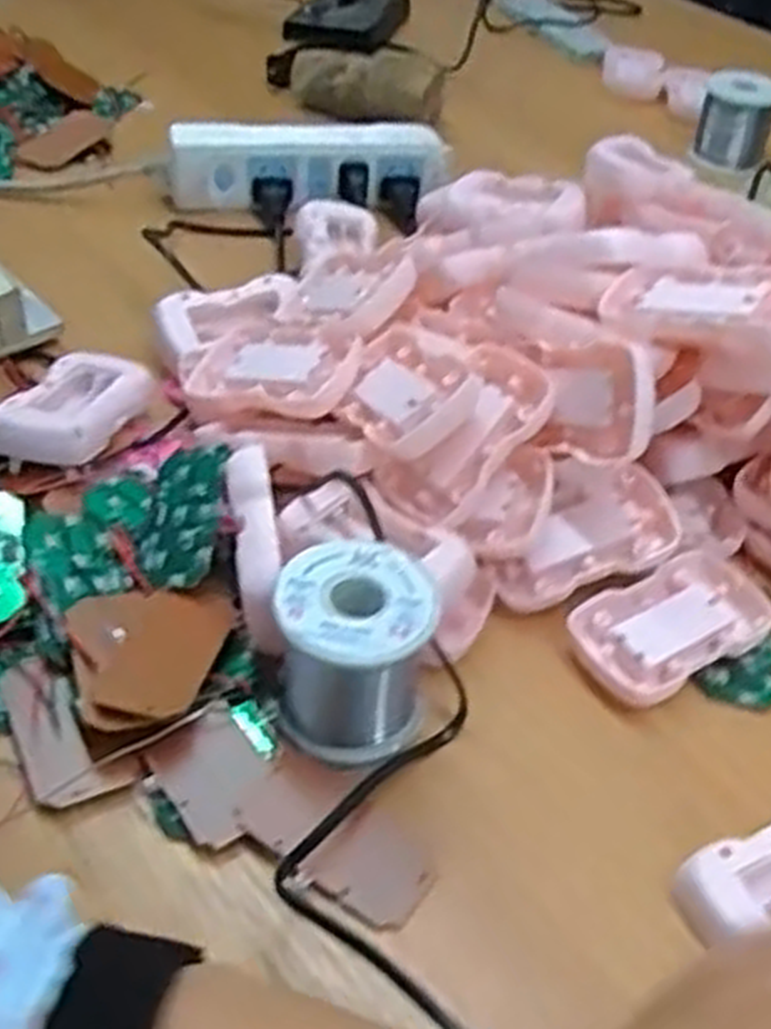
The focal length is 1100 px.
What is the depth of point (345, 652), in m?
0.404
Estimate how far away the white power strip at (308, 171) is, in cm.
76.7
